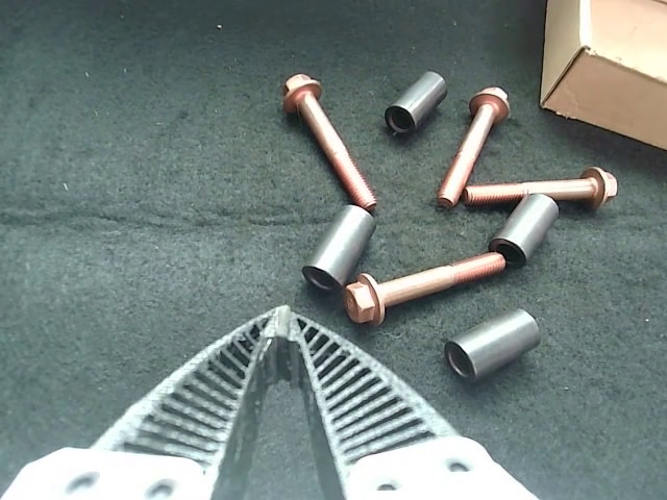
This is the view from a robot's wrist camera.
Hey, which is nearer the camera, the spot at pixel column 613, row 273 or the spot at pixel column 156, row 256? The spot at pixel column 156, row 256 is nearer.
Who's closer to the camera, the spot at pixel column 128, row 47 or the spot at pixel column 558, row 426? The spot at pixel column 558, row 426, by the look of it.
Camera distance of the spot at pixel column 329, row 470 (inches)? That's 3.4 inches.
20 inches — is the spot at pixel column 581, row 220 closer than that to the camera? Yes
